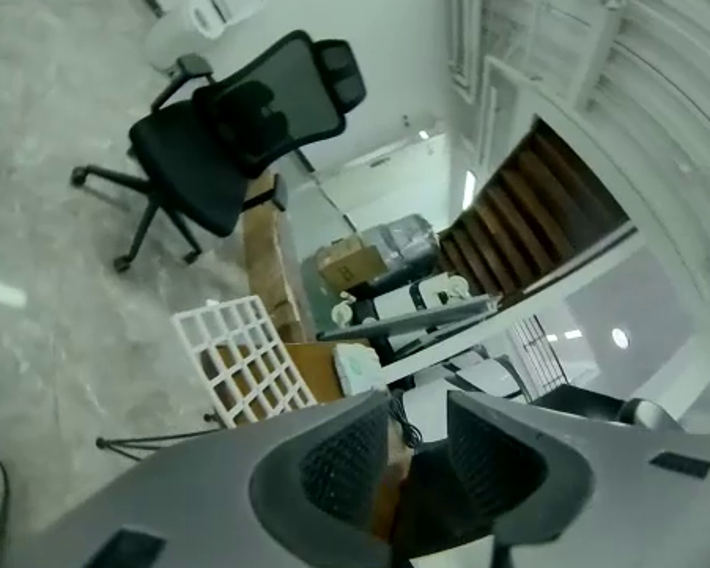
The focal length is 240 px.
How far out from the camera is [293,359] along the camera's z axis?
1.298ft

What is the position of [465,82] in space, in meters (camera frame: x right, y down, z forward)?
(1.179, -2.460, 2.124)

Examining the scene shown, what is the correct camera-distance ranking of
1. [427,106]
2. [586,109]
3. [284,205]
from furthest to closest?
[427,106] → [586,109] → [284,205]

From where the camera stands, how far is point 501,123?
2.097m

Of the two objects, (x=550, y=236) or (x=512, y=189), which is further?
(x=512, y=189)

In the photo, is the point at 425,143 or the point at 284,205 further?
the point at 425,143

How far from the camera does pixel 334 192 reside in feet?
11.957

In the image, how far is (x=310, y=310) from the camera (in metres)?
1.573

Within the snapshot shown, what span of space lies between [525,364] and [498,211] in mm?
5234

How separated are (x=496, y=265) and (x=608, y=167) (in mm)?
1657

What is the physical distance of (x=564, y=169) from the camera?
4.954 ft

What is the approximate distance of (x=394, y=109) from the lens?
264.3cm

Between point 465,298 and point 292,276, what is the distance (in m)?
1.073

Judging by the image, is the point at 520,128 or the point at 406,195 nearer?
the point at 520,128

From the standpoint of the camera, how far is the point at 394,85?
233.6cm

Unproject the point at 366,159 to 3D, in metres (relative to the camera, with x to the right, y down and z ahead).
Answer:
(0.099, -1.780, 3.208)

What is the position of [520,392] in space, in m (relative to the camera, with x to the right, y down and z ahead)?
(1.023, 0.724, 1.209)

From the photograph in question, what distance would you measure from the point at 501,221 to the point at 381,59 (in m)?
2.326

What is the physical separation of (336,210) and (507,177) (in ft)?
8.955

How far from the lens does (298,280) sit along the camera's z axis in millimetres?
1606

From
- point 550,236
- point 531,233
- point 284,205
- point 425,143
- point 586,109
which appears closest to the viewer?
point 284,205

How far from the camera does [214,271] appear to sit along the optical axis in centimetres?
133.8

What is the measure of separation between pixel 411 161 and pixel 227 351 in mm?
3880
